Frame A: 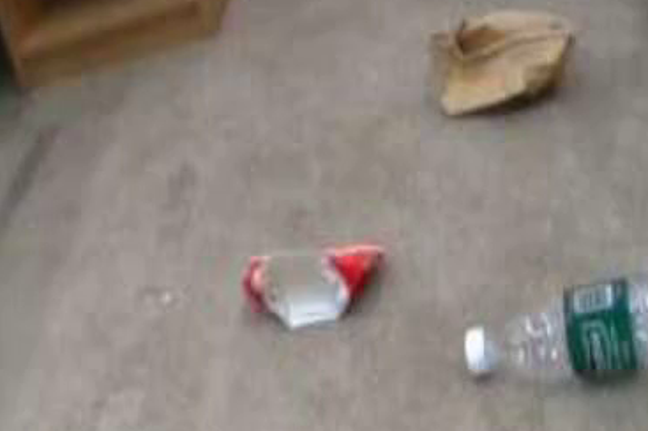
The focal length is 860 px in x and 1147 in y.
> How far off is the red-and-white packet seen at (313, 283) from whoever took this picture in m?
0.94 m
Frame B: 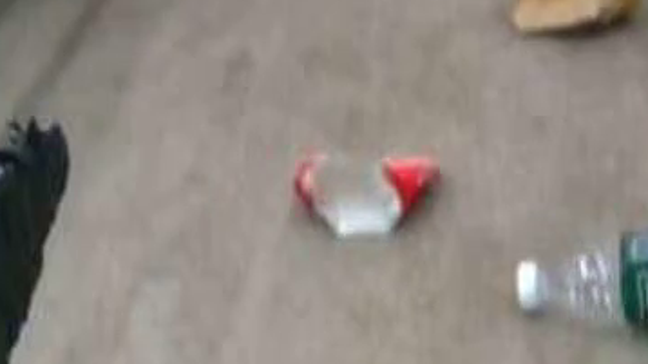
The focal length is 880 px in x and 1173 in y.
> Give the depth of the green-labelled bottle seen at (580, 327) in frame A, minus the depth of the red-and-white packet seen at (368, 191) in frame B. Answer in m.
-0.19 m
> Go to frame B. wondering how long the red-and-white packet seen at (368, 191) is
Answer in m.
0.14 m
